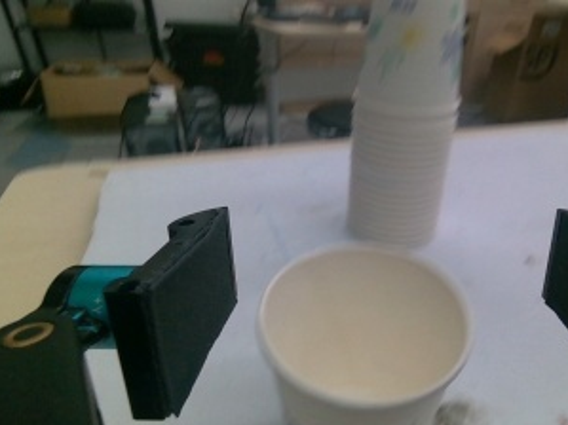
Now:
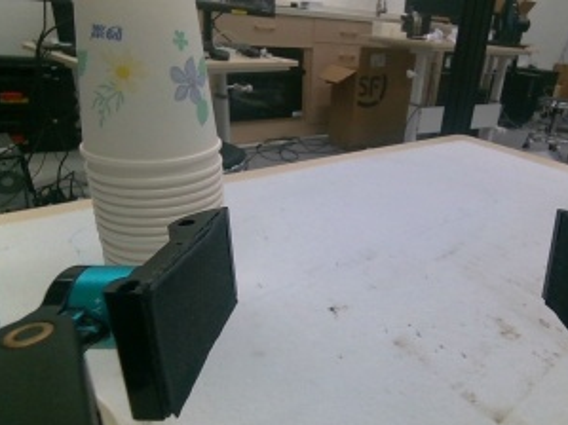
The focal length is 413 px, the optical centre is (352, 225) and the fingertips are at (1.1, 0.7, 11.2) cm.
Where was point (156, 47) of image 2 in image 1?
[436, 19]
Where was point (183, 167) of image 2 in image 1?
[432, 119]
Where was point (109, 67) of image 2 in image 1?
[398, 34]
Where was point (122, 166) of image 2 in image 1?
[390, 114]
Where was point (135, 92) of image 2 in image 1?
[414, 54]
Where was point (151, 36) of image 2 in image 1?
[434, 11]
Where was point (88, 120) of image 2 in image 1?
[370, 76]
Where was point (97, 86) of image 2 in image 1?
[385, 49]
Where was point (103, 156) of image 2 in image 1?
[378, 105]
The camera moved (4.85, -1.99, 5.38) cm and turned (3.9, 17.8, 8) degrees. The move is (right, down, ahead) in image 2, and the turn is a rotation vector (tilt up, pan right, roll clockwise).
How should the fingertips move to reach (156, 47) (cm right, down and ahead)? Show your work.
Match in image 1: (436, 19)
Lens distortion: small
Corrected for the turn = (436, 19) rotated by (-3.9, -17.8, -8) degrees = (280, 53)
Disparity in x = 280 - 156 = 124 px
Pixels from centre = 280 - 352 = -72 px
Depth = (focal length * move right - pixels from centre * move ahead) / disparity = (413 * 4.85 - (-72) * 5.38) / 124 = (2003.05 - (-387.36)) / 124 = 2390.41 / 124 = 19.3 cm
Right of the camera = (x - centre x) * depth / focal length = (156 - 352) * 19.3 / 413 = -9.2 cm
Down from the camera = (y - centre y) * depth / focal length = (47 - 225) * 19.3 / 413 = -8.3 cm
From the fingertips = (right, down, depth) - fingertips = (-9.2, -8.3, 19.3) - (1.1, 0.7, 11.2) = (-10.3, -9.0, 8.1) cm
Is that point where the fingertips would close? no
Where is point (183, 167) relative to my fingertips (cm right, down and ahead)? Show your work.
Match in image 1: (432, 119)
Lens distortion: small
Corrected for the turn = (432, 119) rotated by (-3.9, -17.8, -8) degrees = (289, 148)
Disparity in x = 289 - 183 = 106 px
Pixels from centre = 289 - 352 = -63 px
Depth = (focal length * move right - pixels from centre * move ahead) / disparity = (413 * 4.85 - (-63) * 5.38) / 106 = (2003.05 - (-338.94)) / 106 = 2341.99 / 106 = 22.1 cm
Right of the camera = (x - centre x) * depth / focal length = (183 - 352) * 22.1 / 413 = -9.0 cm
Down from the camera = (y - centre y) * depth / focal length = (167 - 225) * 22.1 / 413 = -3.1 cm
From the fingertips = (right, down, depth) - fingertips = (-9.0, -3.1, 22.1) - (1.1, 0.7, 11.2) = (-10.1, -3.8, 10.9) cm
Is that point where the fingertips would close? no
